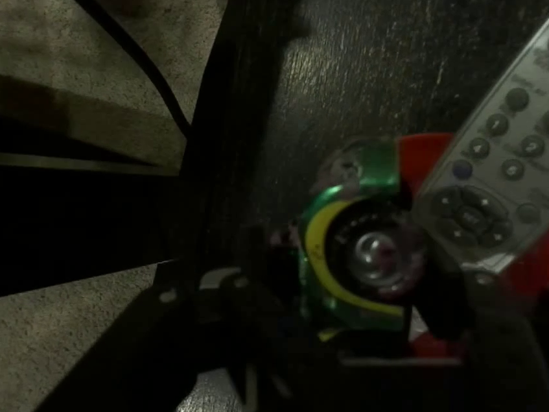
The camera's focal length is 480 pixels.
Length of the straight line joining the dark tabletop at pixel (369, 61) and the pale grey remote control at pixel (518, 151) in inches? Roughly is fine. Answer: 4 inches.
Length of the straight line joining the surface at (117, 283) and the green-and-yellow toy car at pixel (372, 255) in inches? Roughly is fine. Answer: 31 inches.
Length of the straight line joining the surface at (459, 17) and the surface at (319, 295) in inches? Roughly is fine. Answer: 7 inches.
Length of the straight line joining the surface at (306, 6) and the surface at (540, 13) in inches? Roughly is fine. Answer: 5 inches.
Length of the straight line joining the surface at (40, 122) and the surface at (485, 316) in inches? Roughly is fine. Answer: 38 inches.
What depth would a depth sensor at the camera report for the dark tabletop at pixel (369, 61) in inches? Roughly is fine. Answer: 10 inches.
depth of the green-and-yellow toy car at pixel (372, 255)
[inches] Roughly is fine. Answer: 6 inches.
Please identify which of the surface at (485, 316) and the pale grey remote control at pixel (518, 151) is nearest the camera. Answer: The surface at (485, 316).
